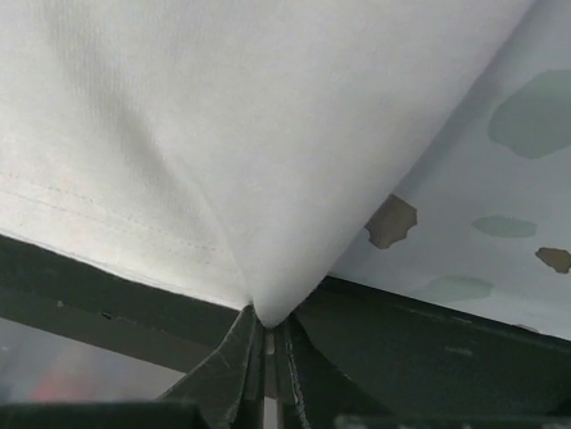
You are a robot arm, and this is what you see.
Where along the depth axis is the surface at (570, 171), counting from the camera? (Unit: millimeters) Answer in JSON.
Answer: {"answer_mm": 84}
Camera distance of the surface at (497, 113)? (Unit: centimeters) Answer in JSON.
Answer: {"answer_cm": 7.9}
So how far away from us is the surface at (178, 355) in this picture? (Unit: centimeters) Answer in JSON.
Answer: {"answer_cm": 20.6}
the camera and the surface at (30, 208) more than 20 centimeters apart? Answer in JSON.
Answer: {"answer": false}
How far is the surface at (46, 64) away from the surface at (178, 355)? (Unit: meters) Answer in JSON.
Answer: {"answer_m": 0.142}
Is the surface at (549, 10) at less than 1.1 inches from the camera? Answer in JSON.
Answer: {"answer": false}
